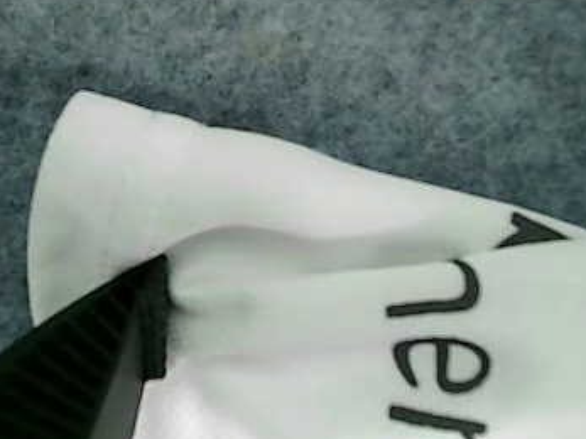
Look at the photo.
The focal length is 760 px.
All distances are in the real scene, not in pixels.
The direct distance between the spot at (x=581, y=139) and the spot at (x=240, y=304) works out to 2 inches.
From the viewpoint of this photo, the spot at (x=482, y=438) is 5 inches away.
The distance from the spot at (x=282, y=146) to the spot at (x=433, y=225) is 1 inch.
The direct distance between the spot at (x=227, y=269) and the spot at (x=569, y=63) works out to 2 inches.
